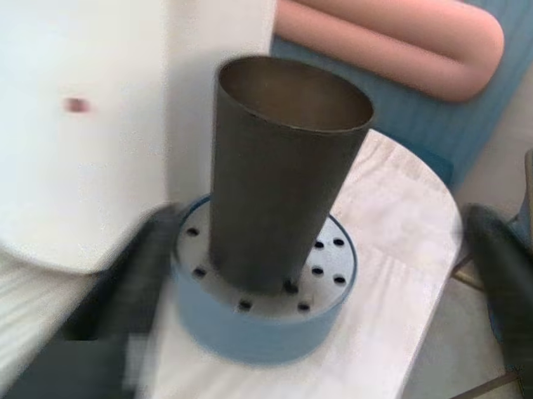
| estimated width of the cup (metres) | 0.067 |
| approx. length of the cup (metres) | 0.131 |
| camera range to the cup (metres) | 0.190 |
